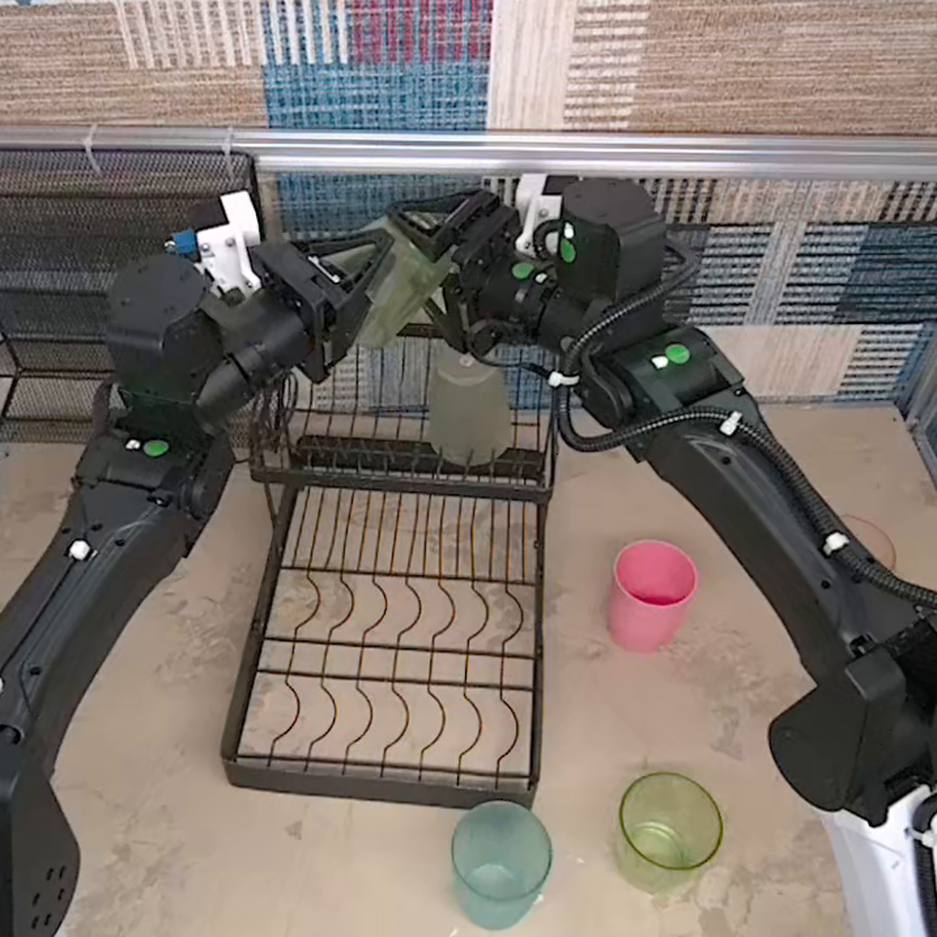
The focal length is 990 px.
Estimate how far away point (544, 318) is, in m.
0.692
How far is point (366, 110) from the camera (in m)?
0.963
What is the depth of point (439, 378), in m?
0.868
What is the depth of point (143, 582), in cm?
58.7
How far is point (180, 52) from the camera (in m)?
0.910
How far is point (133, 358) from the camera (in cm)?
58.2
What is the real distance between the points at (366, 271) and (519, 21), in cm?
36.8
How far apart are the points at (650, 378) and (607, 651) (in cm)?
46.7
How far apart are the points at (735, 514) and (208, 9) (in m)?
0.645
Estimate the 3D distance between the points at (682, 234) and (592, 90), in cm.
21.1
